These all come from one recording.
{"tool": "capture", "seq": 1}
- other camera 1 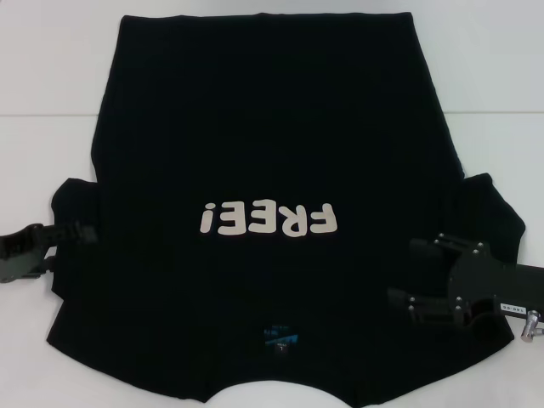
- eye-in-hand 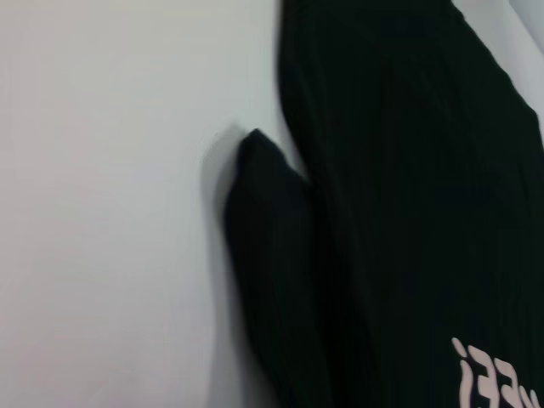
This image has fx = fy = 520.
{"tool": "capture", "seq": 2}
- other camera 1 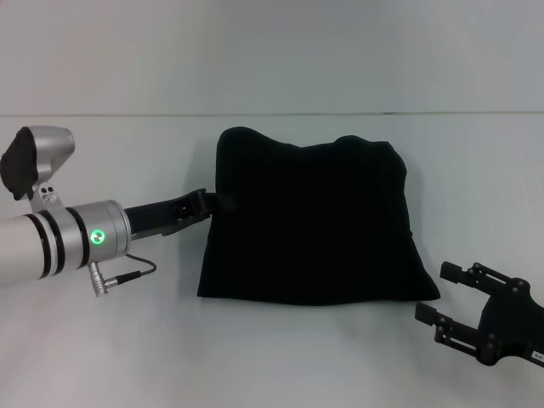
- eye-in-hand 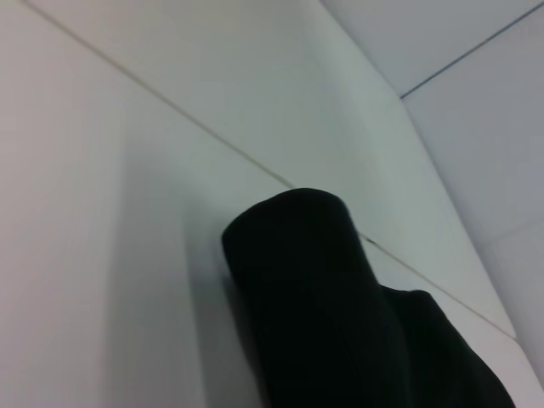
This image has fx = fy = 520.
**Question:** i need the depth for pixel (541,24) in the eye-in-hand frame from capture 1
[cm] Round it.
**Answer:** Around 98 cm.

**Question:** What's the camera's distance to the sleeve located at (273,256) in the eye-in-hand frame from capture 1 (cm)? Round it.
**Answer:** The depth is 24 cm.

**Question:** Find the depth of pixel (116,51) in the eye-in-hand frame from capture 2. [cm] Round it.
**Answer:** The depth is 30 cm.

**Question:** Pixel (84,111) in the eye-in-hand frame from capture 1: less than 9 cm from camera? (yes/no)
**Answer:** No.

